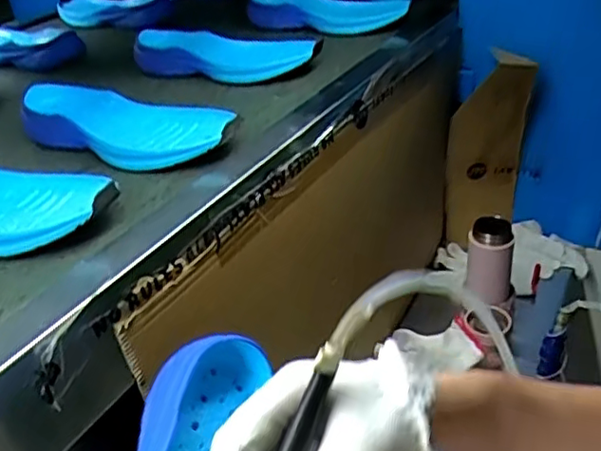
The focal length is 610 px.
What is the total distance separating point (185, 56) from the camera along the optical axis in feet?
2.644

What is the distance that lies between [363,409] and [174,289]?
243 millimetres

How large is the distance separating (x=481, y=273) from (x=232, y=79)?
0.474 m

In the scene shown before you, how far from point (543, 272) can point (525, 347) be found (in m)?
0.188

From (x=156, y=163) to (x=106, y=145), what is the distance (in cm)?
6.6

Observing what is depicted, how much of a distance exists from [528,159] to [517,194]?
10.4cm

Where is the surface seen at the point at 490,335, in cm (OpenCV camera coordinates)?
(28.4, 16.5, 90.7)

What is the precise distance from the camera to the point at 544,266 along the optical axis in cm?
109.1

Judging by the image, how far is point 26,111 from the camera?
678mm

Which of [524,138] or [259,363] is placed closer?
[259,363]

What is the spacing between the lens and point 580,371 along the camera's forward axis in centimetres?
128.2

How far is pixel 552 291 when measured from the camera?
3.492 feet

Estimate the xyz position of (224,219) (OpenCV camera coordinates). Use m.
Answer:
(-0.067, -0.005, 0.545)

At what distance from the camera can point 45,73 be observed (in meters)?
0.952

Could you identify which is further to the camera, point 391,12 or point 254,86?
point 391,12

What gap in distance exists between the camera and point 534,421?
310mm

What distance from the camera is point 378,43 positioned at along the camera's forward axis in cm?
86.1

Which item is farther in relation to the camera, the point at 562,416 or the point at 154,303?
the point at 154,303

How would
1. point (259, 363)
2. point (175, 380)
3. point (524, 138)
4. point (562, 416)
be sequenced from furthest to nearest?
point (524, 138) > point (259, 363) > point (175, 380) > point (562, 416)

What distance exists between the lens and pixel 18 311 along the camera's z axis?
0.430 m

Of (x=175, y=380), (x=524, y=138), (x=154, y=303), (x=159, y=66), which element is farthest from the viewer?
(x=524, y=138)

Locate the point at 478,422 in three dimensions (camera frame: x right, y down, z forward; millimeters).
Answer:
(91, 100, 308)

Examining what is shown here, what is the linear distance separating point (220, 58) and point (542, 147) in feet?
2.026
